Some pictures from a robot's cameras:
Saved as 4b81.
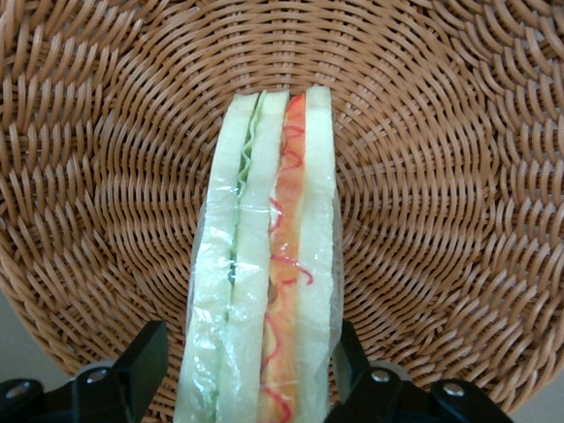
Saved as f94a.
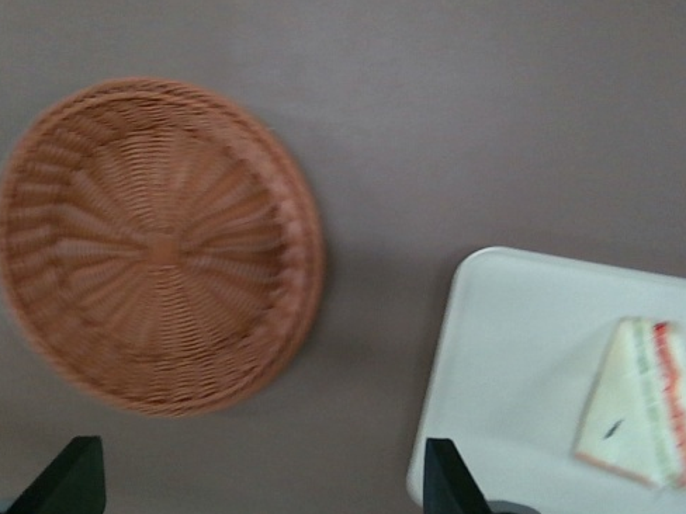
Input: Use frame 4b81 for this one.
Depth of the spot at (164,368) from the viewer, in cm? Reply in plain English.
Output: The scene depth at the spot at (164,368) is 15.2 cm.
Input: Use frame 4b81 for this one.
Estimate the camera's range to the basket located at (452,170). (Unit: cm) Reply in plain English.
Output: As far as I can tell, the basket located at (452,170) is 19.3 cm from the camera.
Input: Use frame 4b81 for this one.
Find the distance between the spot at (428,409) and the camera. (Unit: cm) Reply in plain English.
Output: As far as I can tell, the spot at (428,409) is 10.2 cm from the camera.
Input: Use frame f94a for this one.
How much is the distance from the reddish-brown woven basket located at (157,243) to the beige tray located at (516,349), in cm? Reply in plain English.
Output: As the crow flies, the reddish-brown woven basket located at (157,243) to the beige tray located at (516,349) is 34.4 cm.
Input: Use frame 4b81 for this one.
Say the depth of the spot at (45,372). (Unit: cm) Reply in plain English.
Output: The depth of the spot at (45,372) is 26.6 cm.
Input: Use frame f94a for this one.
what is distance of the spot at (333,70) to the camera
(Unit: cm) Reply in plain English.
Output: The scene depth at the spot at (333,70) is 47.3 cm.
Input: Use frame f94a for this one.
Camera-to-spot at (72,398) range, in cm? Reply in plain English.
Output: The estimated depth of the spot at (72,398) from the camera is 53.7 cm.
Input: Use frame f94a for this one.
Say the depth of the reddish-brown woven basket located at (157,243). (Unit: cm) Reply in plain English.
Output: Along the camera's viewing axis, the reddish-brown woven basket located at (157,243) is 49.4 cm out.
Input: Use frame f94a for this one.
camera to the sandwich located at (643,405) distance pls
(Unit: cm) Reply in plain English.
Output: The distance from the camera to the sandwich located at (643,405) is 48.4 cm.
